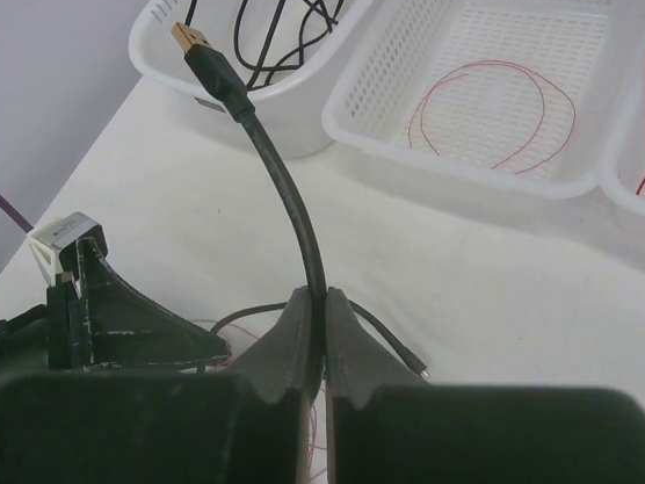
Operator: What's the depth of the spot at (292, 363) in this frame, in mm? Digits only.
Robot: 86
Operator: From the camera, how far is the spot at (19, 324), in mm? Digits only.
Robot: 281
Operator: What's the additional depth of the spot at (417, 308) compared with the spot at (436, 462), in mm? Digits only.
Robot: 430
